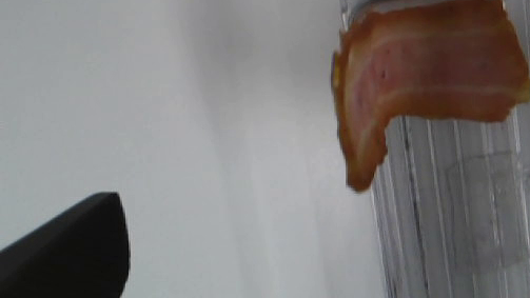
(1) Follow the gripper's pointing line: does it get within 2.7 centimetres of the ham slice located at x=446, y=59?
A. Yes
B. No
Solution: B
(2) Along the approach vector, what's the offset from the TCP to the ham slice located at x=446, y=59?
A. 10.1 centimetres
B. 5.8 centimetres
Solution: A
